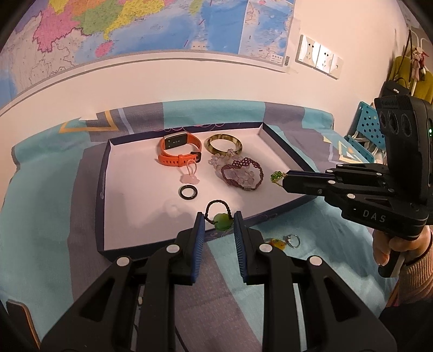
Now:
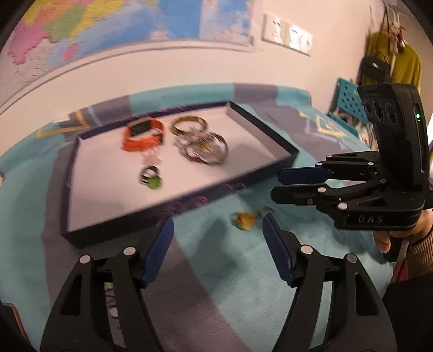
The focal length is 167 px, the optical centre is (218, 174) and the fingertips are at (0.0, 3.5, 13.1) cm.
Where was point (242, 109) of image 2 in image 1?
[275, 133]
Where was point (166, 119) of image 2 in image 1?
[201, 135]
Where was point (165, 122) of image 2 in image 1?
[201, 139]
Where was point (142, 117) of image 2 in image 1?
[179, 130]
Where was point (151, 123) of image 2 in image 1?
[188, 138]
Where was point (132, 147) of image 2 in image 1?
[169, 162]
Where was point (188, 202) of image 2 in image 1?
[228, 229]
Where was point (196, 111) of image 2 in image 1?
[230, 129]
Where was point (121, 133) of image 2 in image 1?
[155, 143]
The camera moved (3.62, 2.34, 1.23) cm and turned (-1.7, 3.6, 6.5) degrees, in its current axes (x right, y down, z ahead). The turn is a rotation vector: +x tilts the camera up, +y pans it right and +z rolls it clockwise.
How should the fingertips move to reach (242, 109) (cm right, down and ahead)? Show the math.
In image 1: (275, 133)
Lens distortion: too large to triangulate
Depth by eye ~ 29.4 cm
Right of the camera ~ 4.6 cm
Down from the camera ~ -12.2 cm
From the fingertips = (right, down, depth) - fingertips = (4.6, -12.2, 29.4) - (0.0, 3.5, 13.1) = (4.6, -15.7, 16.3) cm
Would closing now pinch that exact spot? no
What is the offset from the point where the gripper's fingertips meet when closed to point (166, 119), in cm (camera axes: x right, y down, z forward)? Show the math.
In image 1: (201, 135)
Lens distortion: too large to triangulate
Depth by eye ~ 27.1 cm
Right of the camera ~ -9.1 cm
Down from the camera ~ -9.7 cm
From the fingertips = (right, down, depth) - fingertips = (-9.1, -9.7, 27.1) - (0.0, 3.5, 13.1) = (-9.1, -13.2, 14.0) cm
Would closing now pinch that exact spot? no
